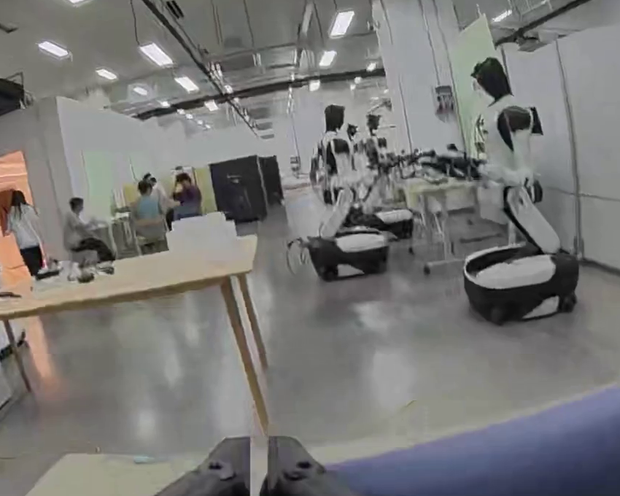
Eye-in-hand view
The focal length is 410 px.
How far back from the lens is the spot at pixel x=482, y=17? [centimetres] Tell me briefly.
The spot at pixel x=482, y=17 sits 291 centimetres from the camera.
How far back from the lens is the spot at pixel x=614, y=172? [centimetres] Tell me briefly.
The spot at pixel x=614, y=172 sits 245 centimetres from the camera.
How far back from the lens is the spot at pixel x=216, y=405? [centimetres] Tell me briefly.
The spot at pixel x=216, y=405 sits 195 centimetres from the camera.
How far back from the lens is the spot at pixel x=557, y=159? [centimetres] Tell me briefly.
The spot at pixel x=557, y=159 sits 306 centimetres from the camera.
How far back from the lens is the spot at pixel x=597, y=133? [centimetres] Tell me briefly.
The spot at pixel x=597, y=133 sits 252 centimetres from the camera.
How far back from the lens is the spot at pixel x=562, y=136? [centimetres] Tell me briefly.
The spot at pixel x=562, y=136 sits 292 centimetres from the camera.
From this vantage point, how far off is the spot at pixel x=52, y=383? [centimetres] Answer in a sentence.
The camera's distance to the spot at pixel x=52, y=383 comes out to 233 centimetres.
